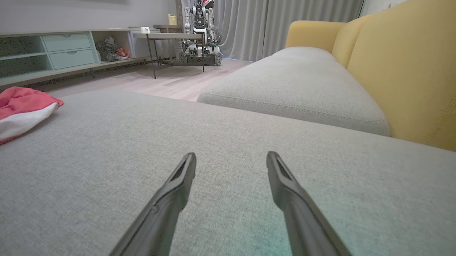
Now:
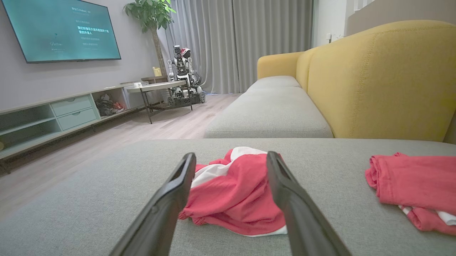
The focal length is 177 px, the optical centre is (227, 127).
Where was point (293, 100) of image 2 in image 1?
[332, 73]
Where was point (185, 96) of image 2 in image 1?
[199, 55]
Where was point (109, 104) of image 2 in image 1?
[113, 49]
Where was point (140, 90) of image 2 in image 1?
[146, 36]
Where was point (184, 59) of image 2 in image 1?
[204, 9]
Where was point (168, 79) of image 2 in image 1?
[183, 31]
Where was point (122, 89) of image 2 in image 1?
[128, 32]
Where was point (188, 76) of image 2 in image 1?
[207, 31]
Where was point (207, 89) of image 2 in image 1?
[226, 51]
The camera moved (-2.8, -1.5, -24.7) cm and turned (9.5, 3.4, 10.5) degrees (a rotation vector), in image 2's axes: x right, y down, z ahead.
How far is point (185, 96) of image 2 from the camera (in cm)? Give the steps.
Match in image 1: (199, 55)
Lens distortion: small
With the camera's turn undone = (199, 55) rotated by (-9.5, -3.4, -10.5) degrees = (180, 93)
Shift in x = 180 - 185 = -5 px, too small to triangulate
Depth ~ 316.6 cm
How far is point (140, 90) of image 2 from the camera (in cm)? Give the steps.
Match in image 1: (146, 36)
Lens distortion: small
With the camera's turn undone = (146, 36) rotated by (-9.5, -3.4, -10.5) degrees = (126, 84)
Shift in x = 126 - 140 = -14 px
Pixels from centre = 126 - 227 = -101 px
Depth = (focal length * move right - pixels from centre * move ahead) / shift = (177 * (-2.8) - (-101) * (-24.7)) / (-14) = (-495.6 - 2494.7) / (-14) = -2990.3 / (-14) = 213.6 cm
